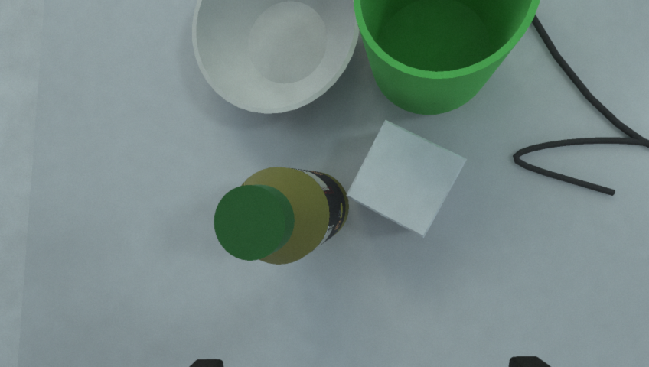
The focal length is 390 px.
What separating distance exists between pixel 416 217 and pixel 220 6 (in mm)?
184

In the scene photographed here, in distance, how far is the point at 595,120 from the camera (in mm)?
227

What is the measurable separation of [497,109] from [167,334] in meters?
0.28

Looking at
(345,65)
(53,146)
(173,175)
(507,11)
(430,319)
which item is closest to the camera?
(507,11)

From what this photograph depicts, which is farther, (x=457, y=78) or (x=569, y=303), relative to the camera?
(x=569, y=303)

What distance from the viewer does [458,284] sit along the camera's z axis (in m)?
0.24

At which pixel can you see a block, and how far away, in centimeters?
(406, 178), 20.9 centimeters

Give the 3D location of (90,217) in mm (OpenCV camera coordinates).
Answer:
(-181, 26, 299)

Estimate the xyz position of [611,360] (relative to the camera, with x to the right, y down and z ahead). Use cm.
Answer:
(16.7, 10.3, 22.6)

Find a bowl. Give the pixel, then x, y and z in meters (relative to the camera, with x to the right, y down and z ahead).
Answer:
(273, 50), at (-0.035, -0.091, 0.264)

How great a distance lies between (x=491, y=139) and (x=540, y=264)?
0.265 ft

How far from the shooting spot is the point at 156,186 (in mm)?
287

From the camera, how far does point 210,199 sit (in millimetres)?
278

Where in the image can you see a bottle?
(280, 215)

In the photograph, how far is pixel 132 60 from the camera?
0.29 meters

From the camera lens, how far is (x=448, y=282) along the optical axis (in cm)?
24.4

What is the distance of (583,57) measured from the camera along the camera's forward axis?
228mm

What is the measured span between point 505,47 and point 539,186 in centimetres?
11.1

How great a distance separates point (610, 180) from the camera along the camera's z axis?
0.23 m

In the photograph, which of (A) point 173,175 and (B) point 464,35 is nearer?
(B) point 464,35
